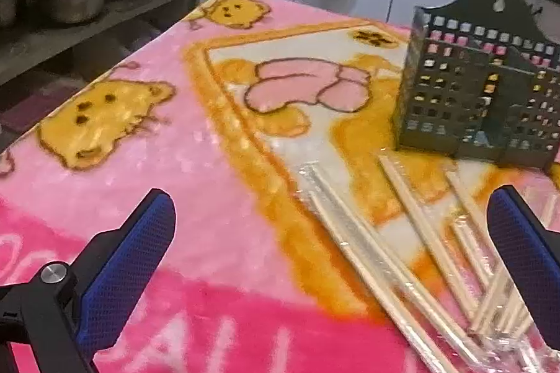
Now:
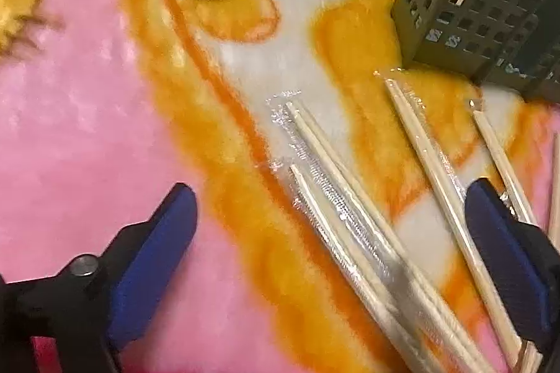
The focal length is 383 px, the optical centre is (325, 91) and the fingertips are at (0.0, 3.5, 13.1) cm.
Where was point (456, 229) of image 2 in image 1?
[423, 235]
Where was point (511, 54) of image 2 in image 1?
[474, 130]
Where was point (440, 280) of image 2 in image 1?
[409, 261]
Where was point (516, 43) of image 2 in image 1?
[475, 122]
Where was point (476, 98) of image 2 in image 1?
[451, 165]
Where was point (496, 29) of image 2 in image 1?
[456, 113]
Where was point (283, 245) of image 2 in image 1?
[301, 232]
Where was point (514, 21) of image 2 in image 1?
[468, 105]
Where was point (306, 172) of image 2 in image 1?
[319, 198]
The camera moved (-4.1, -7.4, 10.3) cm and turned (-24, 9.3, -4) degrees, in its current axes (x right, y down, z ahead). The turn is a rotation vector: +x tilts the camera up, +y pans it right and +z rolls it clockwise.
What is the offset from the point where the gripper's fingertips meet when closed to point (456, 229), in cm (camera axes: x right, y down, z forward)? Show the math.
In image 1: (423, 235)
Lens distortion: large, but it mostly cancels out here
With the camera's turn undone = (423, 235) rotated by (24, -9.3, 4) degrees = (350, 70)
Disparity in y = 70 - 229 = -159 px
Pixels from centre = 70 - 91 = -21 px
Depth = (focal length * move down - pixels from centre * move ahead) / disparity = (383 * (-7.4) - (-21) * 10.3) / (-159) = (-2834.2 - (-216.3)) / (-159) = -2617.9 / (-159) = 16.5 cm
Right of the camera ~ 6.1 cm
Down from the camera ~ 6.5 cm
Offset = (right, down, depth) - fingertips = (6.1, 6.5, 16.5) - (0.0, 3.5, 13.1) = (6.1, 3.0, 3.4) cm
Between the fingers? no
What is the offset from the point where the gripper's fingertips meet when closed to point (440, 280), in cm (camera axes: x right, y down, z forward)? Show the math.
In image 1: (409, 261)
Lens distortion: large, but it mostly cancels out here
With the camera's turn undone = (409, 261) rotated by (24, -9.3, 4) degrees = (335, 92)
Disparity in y = 92 - 280 = -188 px
Pixels from centre = 92 - 91 = 1 px
Depth = (focal length * move down - pixels from centre * move ahead) / disparity = (383 * (-7.4) - 1 * 10.3) / (-188) = (-2834.2 - 10.3) / (-188) = -2844.5 / (-188) = 15.1 cm
Right of the camera ~ 5.1 cm
Down from the camera ~ 8.5 cm
Offset = (right, down, depth) - fingertips = (5.1, 8.5, 15.1) - (0.0, 3.5, 13.1) = (5.1, 5.0, 2.0) cm
Between the fingers? no
